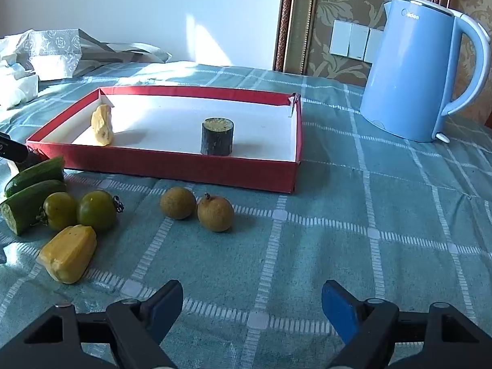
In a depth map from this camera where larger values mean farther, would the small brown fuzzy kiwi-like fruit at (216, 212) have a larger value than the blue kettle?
No
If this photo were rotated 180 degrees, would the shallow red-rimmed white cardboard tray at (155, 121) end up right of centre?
Yes
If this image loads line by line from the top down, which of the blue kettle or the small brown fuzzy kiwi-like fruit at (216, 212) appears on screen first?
The blue kettle
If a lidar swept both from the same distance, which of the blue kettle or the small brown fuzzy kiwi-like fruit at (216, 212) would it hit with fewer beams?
The small brown fuzzy kiwi-like fruit
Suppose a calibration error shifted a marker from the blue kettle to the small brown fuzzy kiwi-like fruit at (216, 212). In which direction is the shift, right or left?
Left
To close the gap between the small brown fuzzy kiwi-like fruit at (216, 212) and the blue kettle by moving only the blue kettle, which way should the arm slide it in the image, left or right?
Left
